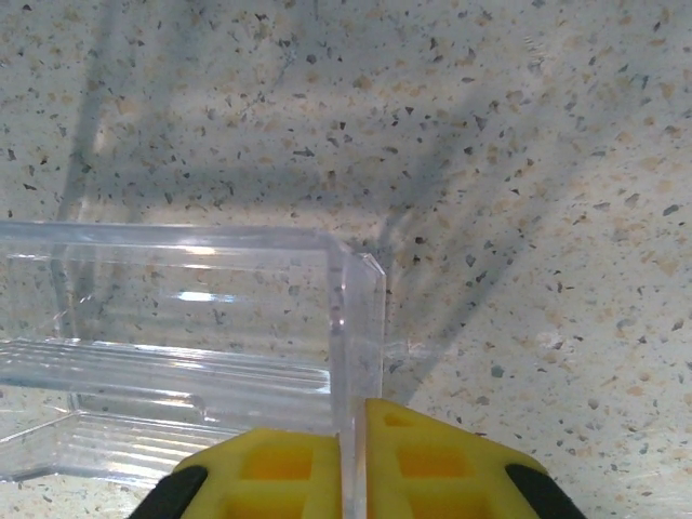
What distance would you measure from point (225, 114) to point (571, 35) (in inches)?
3.35

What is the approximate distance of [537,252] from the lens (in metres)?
0.11

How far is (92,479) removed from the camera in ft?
0.52

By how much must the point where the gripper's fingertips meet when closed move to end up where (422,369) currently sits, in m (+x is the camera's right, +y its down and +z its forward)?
(0.020, -0.004, 0.030)

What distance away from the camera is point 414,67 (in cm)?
10.1

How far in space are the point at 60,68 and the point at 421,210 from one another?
105 millimetres

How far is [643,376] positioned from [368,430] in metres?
0.09

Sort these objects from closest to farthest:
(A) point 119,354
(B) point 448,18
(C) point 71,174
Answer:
(B) point 448,18, (C) point 71,174, (A) point 119,354

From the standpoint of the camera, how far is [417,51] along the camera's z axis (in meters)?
0.10

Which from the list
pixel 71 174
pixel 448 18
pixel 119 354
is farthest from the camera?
pixel 119 354

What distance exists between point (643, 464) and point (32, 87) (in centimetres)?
20.4

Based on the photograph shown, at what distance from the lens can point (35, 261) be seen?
0.13 meters

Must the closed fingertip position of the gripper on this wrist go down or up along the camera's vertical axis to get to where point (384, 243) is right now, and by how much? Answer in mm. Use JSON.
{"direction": "up", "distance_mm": 40}

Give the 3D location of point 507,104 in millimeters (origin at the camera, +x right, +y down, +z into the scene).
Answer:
(38, -38, 100)

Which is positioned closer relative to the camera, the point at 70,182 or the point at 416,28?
the point at 416,28

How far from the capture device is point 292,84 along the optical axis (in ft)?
0.35

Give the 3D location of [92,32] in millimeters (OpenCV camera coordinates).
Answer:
(-67, -61, 110)

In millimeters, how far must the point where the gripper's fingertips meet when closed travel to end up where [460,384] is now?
43

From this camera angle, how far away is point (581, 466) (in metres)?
0.12

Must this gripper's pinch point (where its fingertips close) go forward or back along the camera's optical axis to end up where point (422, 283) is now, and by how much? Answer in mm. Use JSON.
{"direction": "forward", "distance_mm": 23}

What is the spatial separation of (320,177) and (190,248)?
46 mm

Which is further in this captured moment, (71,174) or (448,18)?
(71,174)

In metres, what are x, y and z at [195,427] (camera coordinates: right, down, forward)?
(-0.056, 0.060, 0.153)

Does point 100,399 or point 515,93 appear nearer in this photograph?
point 515,93

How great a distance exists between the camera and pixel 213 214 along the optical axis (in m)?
0.12

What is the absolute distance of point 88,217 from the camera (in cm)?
12.6

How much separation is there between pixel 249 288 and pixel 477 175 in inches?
2.78
